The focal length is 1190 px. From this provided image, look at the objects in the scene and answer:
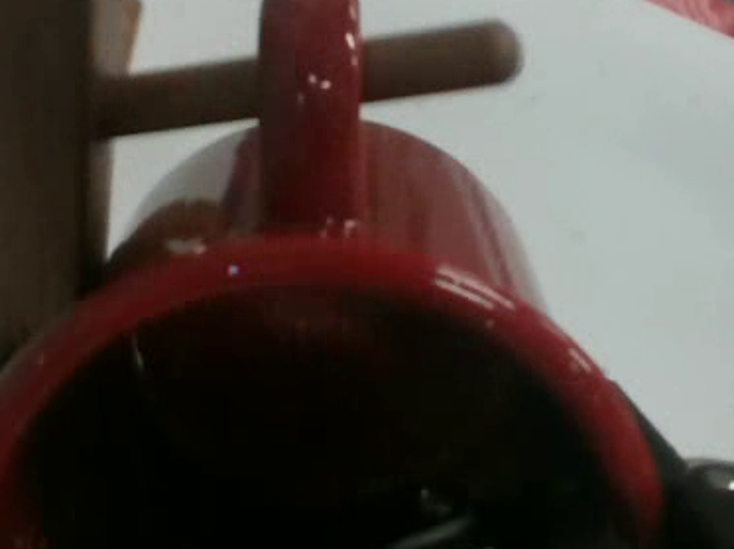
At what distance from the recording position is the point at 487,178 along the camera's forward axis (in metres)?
0.542

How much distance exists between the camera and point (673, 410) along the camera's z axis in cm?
50.0

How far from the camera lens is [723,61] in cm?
61.7

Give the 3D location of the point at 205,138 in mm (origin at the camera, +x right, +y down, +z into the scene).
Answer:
(-71, -60, 520)

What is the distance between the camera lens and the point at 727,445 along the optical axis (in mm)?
496

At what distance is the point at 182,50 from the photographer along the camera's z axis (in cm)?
54.0

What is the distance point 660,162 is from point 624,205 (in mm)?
37

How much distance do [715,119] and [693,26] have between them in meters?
0.062

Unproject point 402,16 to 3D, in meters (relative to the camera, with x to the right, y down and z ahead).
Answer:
(0.018, -0.128, 0.584)

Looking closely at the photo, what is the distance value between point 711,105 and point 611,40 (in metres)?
0.061

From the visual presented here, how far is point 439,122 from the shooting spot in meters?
0.554

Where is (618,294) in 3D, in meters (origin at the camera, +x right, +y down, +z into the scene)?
(0.111, 0.009, 0.525)

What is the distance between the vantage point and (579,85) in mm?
586

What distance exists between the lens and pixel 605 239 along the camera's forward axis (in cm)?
53.9

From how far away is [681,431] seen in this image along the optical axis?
49.4 centimetres

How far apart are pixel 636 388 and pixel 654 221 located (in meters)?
0.091
